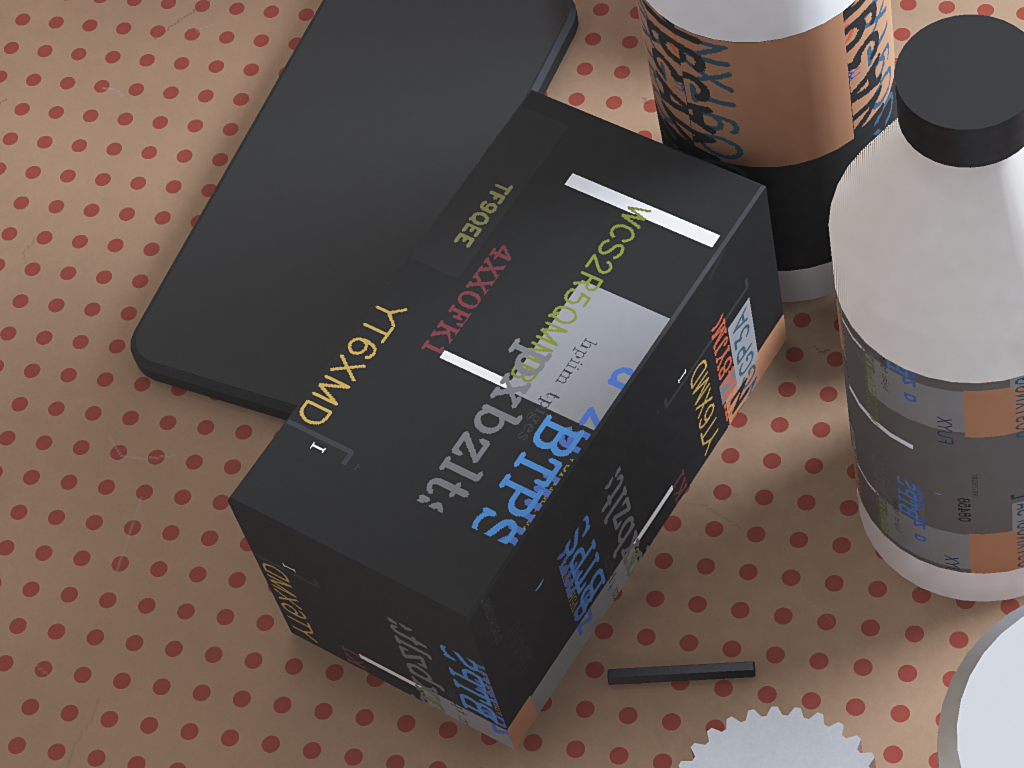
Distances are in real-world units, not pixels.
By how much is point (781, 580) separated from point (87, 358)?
0.686 feet

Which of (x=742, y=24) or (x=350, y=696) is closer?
(x=742, y=24)

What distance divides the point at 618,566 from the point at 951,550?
85mm

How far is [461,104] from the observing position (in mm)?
808

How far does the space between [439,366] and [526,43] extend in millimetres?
163

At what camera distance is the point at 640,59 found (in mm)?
817

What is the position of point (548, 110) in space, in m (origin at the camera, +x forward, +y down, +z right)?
(0.722, -0.070, 0.009)

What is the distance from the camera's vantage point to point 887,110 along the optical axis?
723 mm

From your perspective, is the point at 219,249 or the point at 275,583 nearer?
the point at 275,583

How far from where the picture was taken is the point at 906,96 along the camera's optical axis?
1.898ft

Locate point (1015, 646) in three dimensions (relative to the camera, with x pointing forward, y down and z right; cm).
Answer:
(57.9, 5.4, 10.3)

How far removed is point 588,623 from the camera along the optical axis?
714 millimetres

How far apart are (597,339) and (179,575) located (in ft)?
0.47

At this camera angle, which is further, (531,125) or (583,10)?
(583,10)

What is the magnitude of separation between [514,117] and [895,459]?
137 mm

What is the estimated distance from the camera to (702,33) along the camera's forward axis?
0.67 m

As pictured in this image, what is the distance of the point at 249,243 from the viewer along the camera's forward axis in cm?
79.3

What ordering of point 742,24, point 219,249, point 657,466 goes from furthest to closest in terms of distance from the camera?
point 219,249 > point 657,466 > point 742,24

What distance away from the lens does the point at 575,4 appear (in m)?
0.83

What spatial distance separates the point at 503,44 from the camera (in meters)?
0.82

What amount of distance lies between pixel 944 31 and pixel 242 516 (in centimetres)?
20.9

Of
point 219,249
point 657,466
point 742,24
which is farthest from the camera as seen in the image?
point 219,249

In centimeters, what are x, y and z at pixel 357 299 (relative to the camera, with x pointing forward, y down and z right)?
(77.7, -2.3, -4.3)
